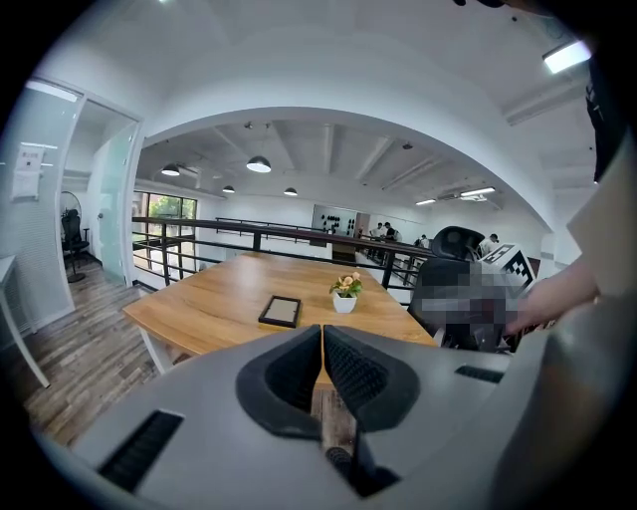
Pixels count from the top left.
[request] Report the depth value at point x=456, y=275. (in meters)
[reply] 0.551 metres
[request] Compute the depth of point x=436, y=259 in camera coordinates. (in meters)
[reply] 0.585 metres
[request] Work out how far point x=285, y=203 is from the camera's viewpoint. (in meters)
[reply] 5.926 metres
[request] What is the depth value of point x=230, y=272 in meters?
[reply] 0.705 metres
